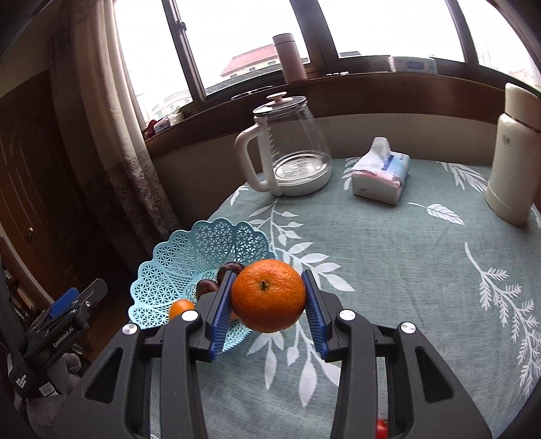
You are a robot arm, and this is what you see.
Depth comparison of the surface at (x=176, y=244) and the surface at (x=173, y=155): the farther is the surface at (x=173, y=155).
From the viewpoint of this photo, the surface at (x=233, y=277) is 11.0 cm away.
A string stretched from the surface at (x=346, y=292) to the surface at (x=173, y=155) would measure 88.5 cm.
The distance between the lens and the surface at (x=226, y=68) is 65.4 cm.
The camera is separated from the surface at (x=120, y=167) by 84.0 cm.
